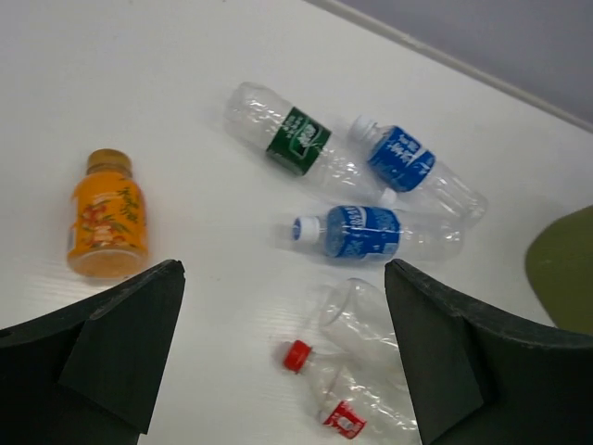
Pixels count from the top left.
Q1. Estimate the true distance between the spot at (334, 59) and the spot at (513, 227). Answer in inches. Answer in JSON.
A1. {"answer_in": 15.0}

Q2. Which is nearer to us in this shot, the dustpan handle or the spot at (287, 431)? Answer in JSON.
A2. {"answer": null}

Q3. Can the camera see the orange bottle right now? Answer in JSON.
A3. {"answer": true}

